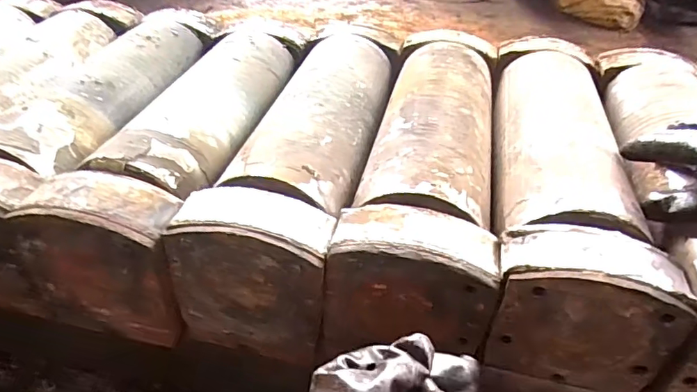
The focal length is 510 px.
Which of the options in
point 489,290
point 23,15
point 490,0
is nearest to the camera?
point 489,290

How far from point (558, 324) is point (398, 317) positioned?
5.72 inches

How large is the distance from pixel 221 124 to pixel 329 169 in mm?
182

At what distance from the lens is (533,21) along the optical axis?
8.366 ft

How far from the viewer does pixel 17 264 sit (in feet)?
1.82

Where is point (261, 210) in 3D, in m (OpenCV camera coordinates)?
(-0.086, 0.015, 0.503)

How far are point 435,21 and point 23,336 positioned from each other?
2124 millimetres

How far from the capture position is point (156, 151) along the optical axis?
0.58 metres

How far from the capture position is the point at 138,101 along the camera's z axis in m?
0.76

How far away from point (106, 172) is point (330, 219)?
246 millimetres

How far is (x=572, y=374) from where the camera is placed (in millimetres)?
504

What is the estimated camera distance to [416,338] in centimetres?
37.9

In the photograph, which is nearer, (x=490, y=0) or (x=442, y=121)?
(x=442, y=121)

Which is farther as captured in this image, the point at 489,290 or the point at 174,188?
the point at 174,188

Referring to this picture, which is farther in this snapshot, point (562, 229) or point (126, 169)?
point (126, 169)

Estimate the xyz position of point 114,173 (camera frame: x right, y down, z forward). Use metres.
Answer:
(-0.250, -0.024, 0.548)

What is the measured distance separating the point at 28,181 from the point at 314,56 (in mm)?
459

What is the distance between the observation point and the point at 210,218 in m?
0.49

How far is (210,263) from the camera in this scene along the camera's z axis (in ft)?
1.63

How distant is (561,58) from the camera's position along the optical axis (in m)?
0.81

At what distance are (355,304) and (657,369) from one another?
0.29m

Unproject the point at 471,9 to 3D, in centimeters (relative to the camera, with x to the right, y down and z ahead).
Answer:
(62.3, -94.7, 259.7)

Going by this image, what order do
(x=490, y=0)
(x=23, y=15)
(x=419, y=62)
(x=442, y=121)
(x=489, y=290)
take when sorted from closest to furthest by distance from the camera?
(x=489, y=290), (x=442, y=121), (x=419, y=62), (x=23, y=15), (x=490, y=0)
